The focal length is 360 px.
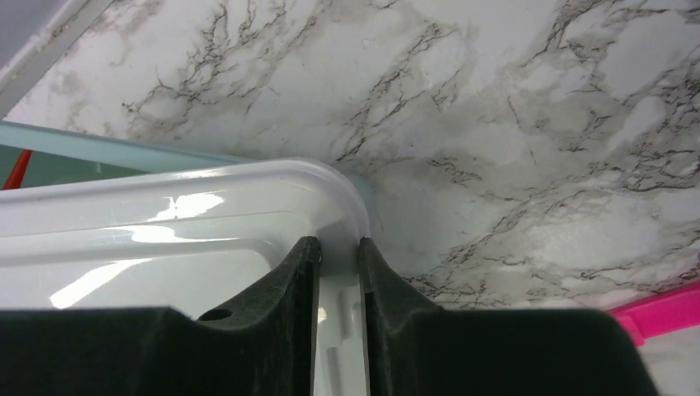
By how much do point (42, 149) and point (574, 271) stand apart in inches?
13.85

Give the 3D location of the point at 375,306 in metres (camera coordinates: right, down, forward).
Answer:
(0.005, 0.024, 0.081)

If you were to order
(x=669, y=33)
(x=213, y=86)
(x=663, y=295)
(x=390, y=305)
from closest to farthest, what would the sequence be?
(x=390, y=305)
(x=669, y=33)
(x=663, y=295)
(x=213, y=86)

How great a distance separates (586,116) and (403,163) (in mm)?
129

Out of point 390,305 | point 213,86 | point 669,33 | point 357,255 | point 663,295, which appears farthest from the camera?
point 213,86

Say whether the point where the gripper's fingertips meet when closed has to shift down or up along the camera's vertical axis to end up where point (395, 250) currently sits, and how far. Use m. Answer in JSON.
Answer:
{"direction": "down", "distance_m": 0.023}

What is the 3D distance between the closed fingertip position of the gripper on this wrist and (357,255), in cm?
0.9

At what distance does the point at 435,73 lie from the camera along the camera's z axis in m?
0.263

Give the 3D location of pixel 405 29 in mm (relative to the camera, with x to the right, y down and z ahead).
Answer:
(40, -126, 263)

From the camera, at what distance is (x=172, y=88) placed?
33.3 cm

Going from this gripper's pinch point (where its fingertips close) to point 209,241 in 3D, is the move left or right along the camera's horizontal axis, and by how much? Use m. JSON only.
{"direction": "left", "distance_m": 0.057}

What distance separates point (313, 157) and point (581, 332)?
0.928 feet

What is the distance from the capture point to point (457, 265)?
0.948 ft

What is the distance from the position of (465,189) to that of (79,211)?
0.784 feet

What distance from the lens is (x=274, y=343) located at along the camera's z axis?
2.51 inches

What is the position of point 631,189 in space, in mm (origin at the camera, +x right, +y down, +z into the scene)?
(191, -7, 242)

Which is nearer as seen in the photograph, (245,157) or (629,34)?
(629,34)

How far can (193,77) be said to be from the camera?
0.324 meters

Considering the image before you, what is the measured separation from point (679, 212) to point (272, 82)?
1.026 feet

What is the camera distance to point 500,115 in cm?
25.6

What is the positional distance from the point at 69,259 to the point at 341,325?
12.9cm

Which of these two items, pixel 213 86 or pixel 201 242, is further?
pixel 213 86

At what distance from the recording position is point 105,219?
156 millimetres

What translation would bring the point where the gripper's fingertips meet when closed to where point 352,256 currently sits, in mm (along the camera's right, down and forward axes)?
(5, 5, 2)

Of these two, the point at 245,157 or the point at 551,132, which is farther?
the point at 245,157

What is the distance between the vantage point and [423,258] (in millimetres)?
297

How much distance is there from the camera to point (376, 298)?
0.276 ft
